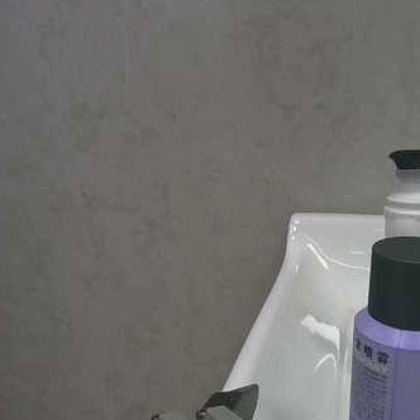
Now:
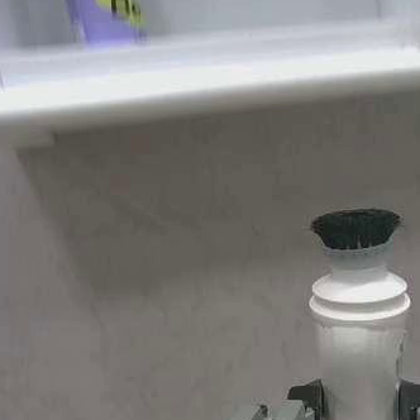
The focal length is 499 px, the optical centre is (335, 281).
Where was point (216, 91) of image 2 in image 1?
out of view
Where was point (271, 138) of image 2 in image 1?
out of view
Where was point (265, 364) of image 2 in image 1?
[386, 44]
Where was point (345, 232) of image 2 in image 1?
moved
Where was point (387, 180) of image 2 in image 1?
out of view
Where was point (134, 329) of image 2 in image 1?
out of view
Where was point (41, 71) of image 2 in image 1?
out of view
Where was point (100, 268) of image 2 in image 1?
out of view
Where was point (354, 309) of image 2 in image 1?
moved
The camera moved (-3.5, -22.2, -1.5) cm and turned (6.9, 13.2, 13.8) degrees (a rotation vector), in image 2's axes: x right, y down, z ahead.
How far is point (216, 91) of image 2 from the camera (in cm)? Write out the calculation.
Same point in image 1: out of view, so can't triangulate
Estimated depth ≈ 28.9 cm
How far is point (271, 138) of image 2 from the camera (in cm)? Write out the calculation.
Same point in image 1: out of view, so can't triangulate
Estimated depth ≈ 41.6 cm
